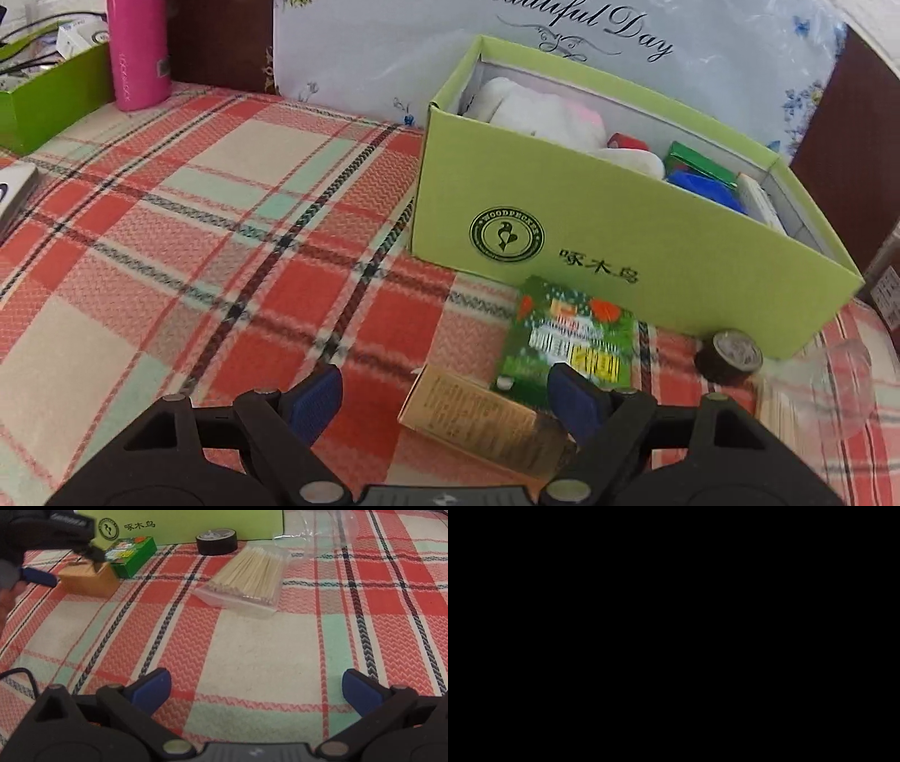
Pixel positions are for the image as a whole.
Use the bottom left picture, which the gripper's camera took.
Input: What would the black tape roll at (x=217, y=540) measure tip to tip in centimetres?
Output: 4.5 centimetres.
